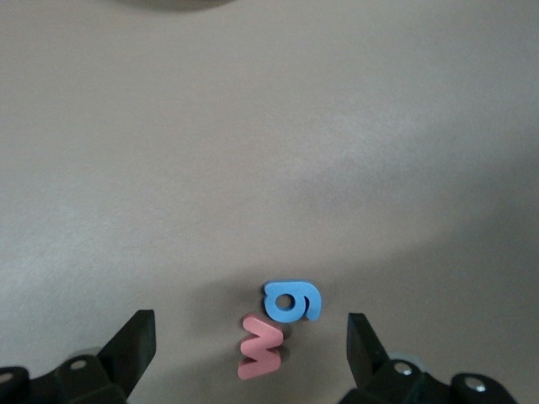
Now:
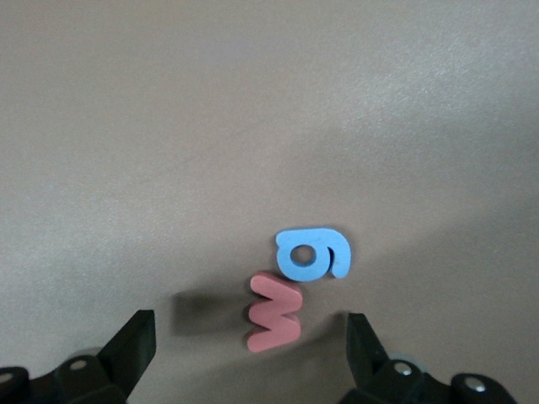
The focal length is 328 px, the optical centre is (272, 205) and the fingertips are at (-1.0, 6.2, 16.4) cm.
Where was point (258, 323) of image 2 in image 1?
[247, 355]
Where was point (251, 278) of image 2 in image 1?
[243, 318]
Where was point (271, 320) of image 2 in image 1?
[258, 353]
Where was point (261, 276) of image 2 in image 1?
[251, 317]
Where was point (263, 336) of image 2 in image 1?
[250, 366]
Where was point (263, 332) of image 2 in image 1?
[251, 363]
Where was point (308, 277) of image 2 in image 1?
[288, 319]
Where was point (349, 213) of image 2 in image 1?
[321, 267]
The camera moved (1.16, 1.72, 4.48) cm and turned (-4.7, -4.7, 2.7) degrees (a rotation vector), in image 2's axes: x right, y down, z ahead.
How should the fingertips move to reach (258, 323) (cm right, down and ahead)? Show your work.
Match in image 1: (247, 355)
Lens distortion: small
With the camera's turn undone = (247, 355) rotated by (4.7, 4.7, -2.7) degrees = (281, 324)
Parallax in x = 281 - 258 = 23 px
Pixels from centre = 281 - 272 = 9 px
Depth = (focal length × move right - pixels from centre × move ahead) / parallax = (328 × 1.16 - 9 × 4.48) / 23 = (380.48 - 40.32) / 23 = 340.16 / 23 = 14.8 cm
Right of the camera = (x - centre x) × depth / focal length = (258 - 272) × 14.8 / 328 = -0.6 cm
Down from the camera = (y - centre y) × depth / focal length = (323 - 205) × 14.8 / 328 = 5.3 cm
Offset = (right, down, depth) - fingertips = (-0.6, 5.3, 14.8) - (-1.0, 6.2, 16.4) = (0.4, -0.9, -1.6) cm
Would closing now pinch that exact spot? yes
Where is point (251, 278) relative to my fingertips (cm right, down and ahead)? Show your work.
Match in image 1: (243, 318)
Lens distortion: small
With the camera's turn undone = (243, 318) rotated by (4.7, 4.7, -2.7) degrees = (275, 289)
Parallax in x = 275 - 251 = 24 px
Pixels from centre = 275 - 272 = 3 px
Depth = (focal length × move right - pixels from centre × move ahead) / parallax = (328 × 1.16 - 3 × 4.48) / 24 = (380.48 - 13.44) / 24 = 367.04 / 24 = 15.3 cm
Right of the camera = (x - centre x) × depth / focal length = (251 - 272) × 15.3 / 328 = -1.0 cm
Down from the camera = (y - centre y) × depth / focal length = (278 - 205) × 15.3 / 328 = 3.4 cm
Offset = (right, down, depth) - fingertips = (-1.0, 3.4, 15.3) - (-1.0, 6.2, 16.4) = (0.0, -2.8, -1.1) cm
Would closing now pinch that exact spot? no
